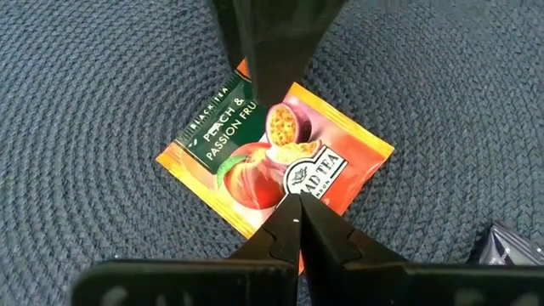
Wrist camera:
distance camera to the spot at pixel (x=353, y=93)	4.5 inches
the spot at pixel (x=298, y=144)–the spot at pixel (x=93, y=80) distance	3.9 inches
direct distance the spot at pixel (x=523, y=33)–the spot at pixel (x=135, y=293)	6.4 inches
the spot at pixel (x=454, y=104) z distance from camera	4.3 inches
